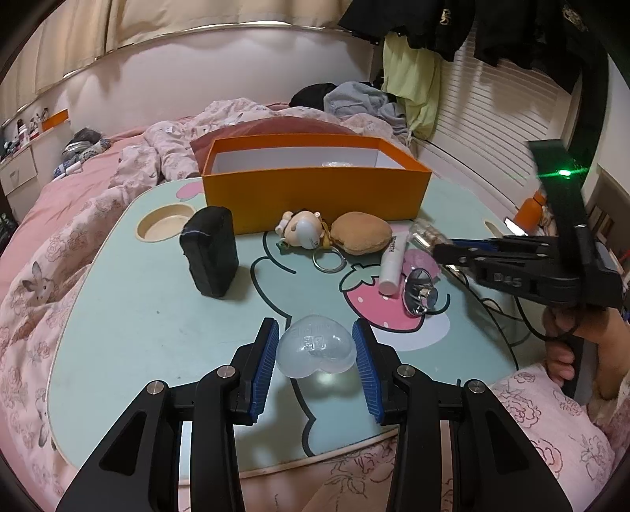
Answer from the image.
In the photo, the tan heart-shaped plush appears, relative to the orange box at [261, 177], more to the right.
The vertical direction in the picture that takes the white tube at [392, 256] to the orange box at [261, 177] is up.
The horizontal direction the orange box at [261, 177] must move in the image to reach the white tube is right.
